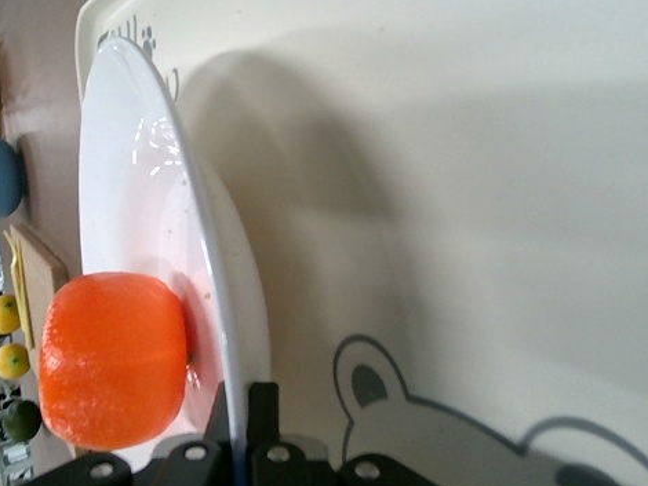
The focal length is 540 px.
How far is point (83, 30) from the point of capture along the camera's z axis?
13.65 inches

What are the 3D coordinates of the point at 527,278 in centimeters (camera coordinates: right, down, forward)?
(4.3, 0.8, 11.8)

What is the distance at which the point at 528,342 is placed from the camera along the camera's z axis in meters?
0.120

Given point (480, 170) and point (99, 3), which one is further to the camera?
point (99, 3)

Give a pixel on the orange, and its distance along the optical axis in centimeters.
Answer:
(112, 360), 19.9 centimeters

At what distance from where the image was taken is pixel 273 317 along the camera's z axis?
0.206m

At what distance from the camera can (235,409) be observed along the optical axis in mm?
127

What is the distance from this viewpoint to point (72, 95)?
0.417 metres

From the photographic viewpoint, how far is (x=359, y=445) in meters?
0.176

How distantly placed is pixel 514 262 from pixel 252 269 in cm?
7.6

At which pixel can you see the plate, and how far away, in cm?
(139, 205), 26.0 cm

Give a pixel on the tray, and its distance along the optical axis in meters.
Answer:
(505, 136), 0.116 meters

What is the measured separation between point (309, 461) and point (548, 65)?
0.098 meters

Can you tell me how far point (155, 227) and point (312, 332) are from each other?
11.3 cm

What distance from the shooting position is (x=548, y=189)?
111mm

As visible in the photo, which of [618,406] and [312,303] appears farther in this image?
[312,303]

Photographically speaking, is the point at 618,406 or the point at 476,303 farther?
the point at 476,303

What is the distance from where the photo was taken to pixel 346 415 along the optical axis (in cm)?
17.8

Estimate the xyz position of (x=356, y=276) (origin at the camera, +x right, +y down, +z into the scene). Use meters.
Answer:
(0.009, 0.010, 0.163)

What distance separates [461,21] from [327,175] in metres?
0.062
